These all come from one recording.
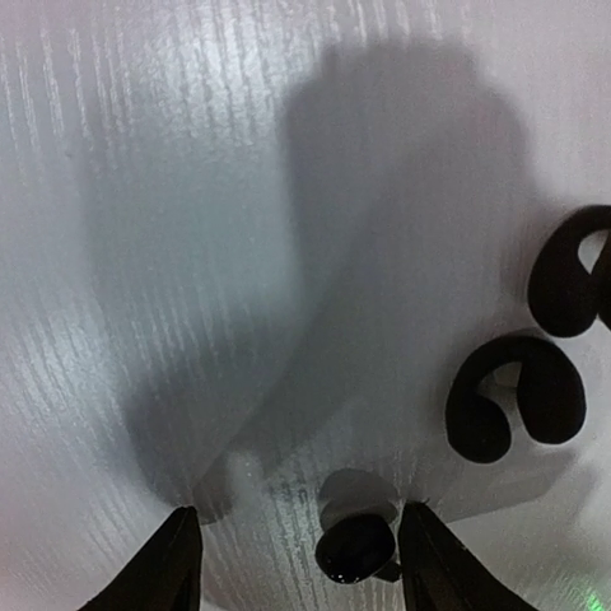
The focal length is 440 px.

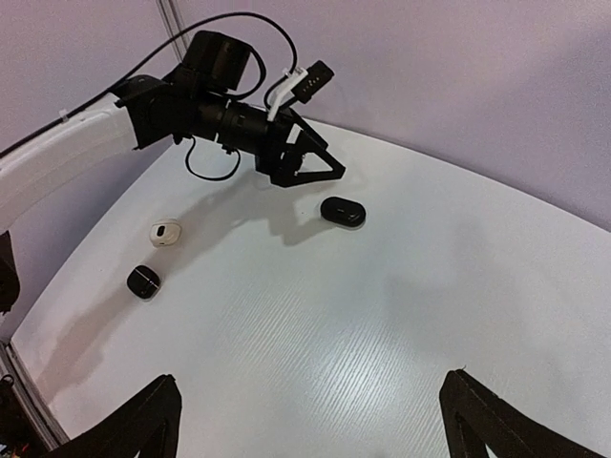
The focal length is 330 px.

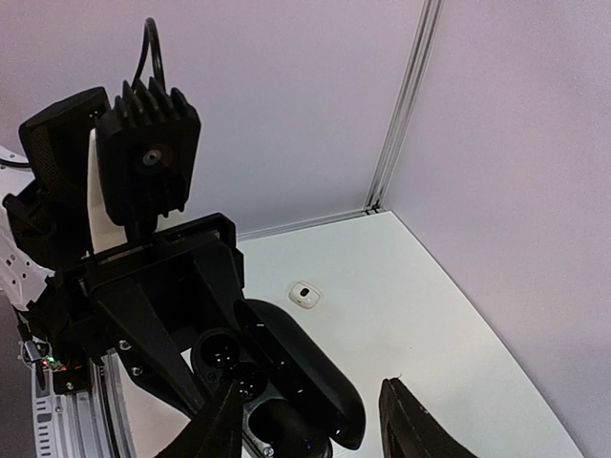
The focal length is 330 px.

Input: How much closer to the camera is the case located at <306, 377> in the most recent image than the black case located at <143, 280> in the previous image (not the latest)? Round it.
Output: 0.34 m.
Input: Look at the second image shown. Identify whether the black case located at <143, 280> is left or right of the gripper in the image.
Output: Left.
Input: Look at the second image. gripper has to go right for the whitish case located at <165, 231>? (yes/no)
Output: No.
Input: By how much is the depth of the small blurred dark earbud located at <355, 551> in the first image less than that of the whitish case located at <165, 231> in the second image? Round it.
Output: 0.39 m.
